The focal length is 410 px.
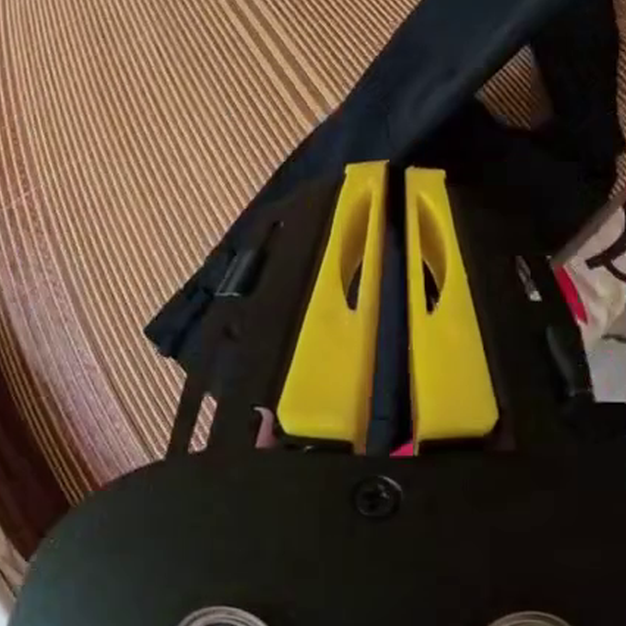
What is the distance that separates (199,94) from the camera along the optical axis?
32.6cm

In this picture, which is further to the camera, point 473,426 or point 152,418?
point 152,418

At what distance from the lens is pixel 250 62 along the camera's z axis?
1.067 feet

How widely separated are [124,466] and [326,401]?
307mm

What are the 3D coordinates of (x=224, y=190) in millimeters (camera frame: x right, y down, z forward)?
(-74, -94, 322)

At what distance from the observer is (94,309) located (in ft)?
1.065

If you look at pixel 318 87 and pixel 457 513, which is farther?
pixel 318 87

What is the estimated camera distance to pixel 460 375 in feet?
0.238

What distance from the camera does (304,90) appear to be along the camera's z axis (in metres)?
0.321

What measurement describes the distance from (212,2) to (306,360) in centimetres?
41.1

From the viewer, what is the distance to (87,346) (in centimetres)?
32.4

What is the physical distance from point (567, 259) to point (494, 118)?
14.1 cm

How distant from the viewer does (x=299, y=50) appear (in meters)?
0.323

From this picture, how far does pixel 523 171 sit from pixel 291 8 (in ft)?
0.895

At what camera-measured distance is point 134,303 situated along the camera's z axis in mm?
323

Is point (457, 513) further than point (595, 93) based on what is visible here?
No

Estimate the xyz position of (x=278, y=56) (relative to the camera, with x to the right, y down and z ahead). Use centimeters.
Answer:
(-3.9, -22.4, 32.4)

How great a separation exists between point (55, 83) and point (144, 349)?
0.905 feet

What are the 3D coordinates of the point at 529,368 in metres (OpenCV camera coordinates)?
(0.039, 0.012, 0.071)

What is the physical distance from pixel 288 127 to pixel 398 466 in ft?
1.037

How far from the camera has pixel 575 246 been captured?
0.981 ft
